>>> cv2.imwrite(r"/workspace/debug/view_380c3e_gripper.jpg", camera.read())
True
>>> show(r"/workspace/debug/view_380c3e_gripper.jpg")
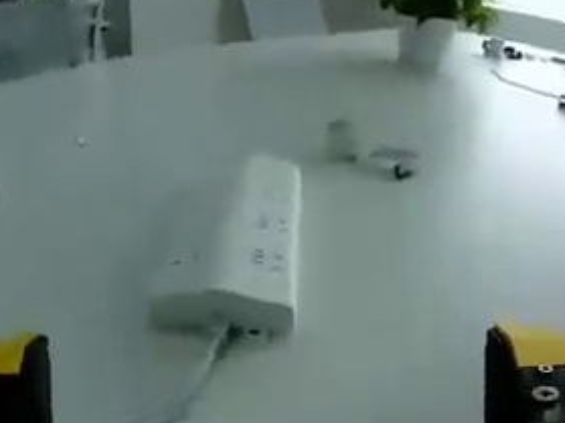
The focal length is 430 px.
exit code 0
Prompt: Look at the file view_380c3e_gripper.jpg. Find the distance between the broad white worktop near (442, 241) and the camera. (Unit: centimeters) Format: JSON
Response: {"value_cm": 34.6}

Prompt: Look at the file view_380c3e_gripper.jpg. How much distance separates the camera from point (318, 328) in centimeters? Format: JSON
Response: {"value_cm": 26.5}

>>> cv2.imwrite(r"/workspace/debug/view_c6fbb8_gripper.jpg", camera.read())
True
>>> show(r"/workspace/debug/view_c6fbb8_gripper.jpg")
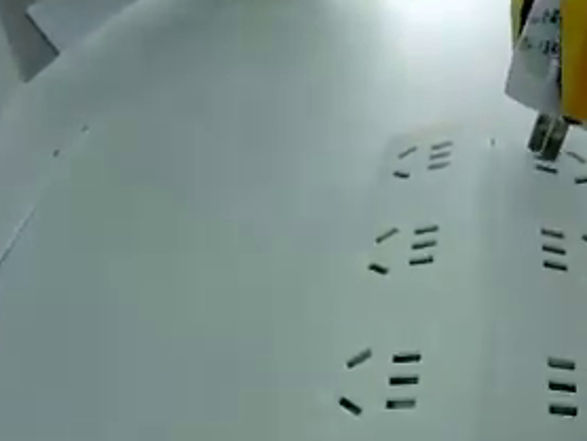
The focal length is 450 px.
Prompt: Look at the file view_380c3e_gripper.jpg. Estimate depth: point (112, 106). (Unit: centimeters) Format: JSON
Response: {"value_cm": 66.0}

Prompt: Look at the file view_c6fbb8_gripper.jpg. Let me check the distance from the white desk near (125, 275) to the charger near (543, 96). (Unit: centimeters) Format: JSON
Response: {"value_cm": 20.3}

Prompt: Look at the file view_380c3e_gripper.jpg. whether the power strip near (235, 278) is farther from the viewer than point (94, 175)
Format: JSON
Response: {"value": false}

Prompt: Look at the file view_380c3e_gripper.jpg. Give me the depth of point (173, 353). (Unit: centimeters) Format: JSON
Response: {"value_cm": 24.3}

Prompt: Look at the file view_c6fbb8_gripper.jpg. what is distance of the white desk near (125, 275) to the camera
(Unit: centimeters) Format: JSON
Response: {"value_cm": 22.0}

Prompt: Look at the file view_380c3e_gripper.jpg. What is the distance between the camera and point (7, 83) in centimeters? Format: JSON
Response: {"value_cm": 81.7}

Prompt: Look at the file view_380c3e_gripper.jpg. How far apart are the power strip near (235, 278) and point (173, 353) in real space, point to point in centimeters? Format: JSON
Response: {"value_cm": 6.0}

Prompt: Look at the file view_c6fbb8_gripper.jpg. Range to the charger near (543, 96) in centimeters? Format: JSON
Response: {"value_cm": 11.9}

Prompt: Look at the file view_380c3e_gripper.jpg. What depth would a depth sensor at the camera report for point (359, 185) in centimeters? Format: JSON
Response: {"value_cm": 43.4}

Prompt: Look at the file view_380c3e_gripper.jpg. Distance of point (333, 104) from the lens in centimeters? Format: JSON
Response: {"value_cm": 67.3}

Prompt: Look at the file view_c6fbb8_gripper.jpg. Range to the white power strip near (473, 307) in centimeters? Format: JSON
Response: {"value_cm": 11.3}

